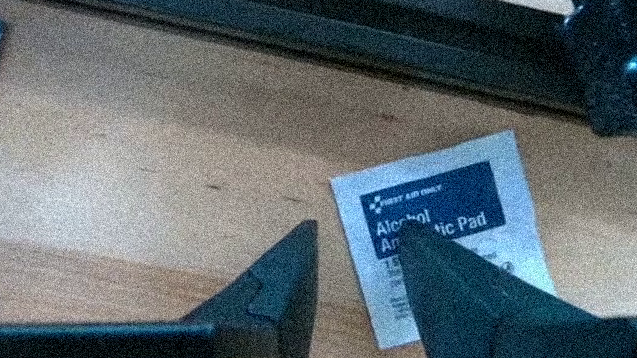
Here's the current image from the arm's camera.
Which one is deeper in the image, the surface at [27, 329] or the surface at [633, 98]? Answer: surface at [633, 98]
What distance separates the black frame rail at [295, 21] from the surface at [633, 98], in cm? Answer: 7.1
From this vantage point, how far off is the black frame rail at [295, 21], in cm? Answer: 8.9
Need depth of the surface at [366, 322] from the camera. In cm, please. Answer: 10.3
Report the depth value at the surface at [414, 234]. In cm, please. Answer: 9.5
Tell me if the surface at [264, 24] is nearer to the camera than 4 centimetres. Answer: no
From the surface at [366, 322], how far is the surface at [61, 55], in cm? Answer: 10.5
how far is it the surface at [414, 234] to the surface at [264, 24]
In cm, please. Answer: 6.1
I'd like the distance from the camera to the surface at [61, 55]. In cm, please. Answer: 10.1
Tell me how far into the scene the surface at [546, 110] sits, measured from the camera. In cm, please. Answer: 9.6
